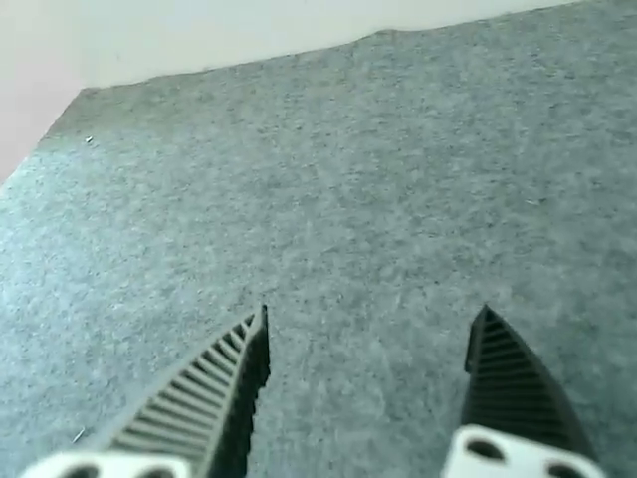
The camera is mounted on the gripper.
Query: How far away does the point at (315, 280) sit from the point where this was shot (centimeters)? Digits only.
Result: 26.7
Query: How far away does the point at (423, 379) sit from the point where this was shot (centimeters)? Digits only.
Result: 21.5
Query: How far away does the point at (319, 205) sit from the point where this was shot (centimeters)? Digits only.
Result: 30.6
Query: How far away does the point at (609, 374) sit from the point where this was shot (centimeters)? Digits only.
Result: 19.6
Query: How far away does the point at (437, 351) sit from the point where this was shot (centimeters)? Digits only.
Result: 22.2
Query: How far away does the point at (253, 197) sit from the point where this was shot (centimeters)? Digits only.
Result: 32.9
